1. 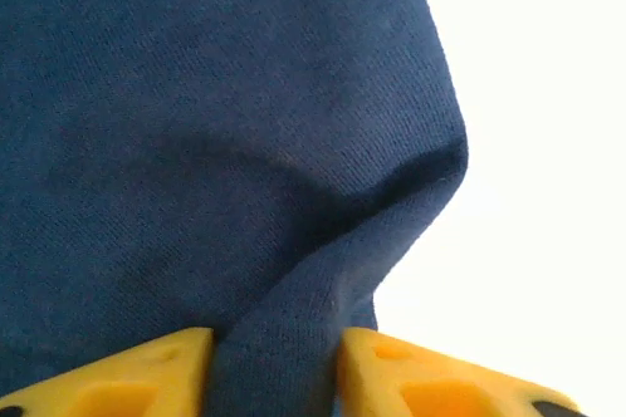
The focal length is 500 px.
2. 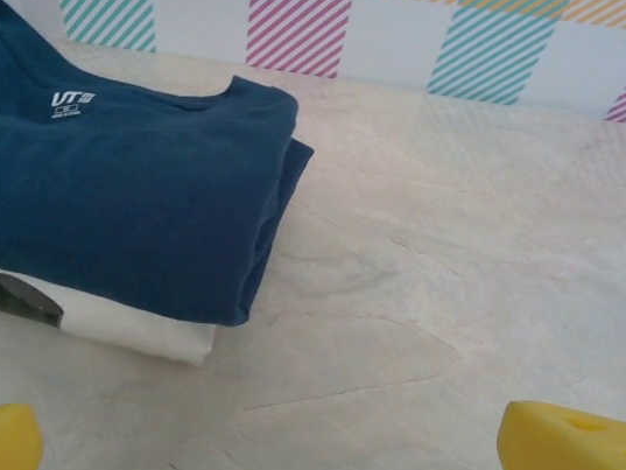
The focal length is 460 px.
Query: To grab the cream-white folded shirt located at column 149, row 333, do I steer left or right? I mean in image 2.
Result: Left.
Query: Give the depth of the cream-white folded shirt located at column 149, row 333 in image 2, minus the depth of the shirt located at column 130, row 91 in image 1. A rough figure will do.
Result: 12 centimeters.
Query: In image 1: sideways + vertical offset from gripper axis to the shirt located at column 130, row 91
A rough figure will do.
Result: Left by 2 centimeters and up by 5 centimeters.
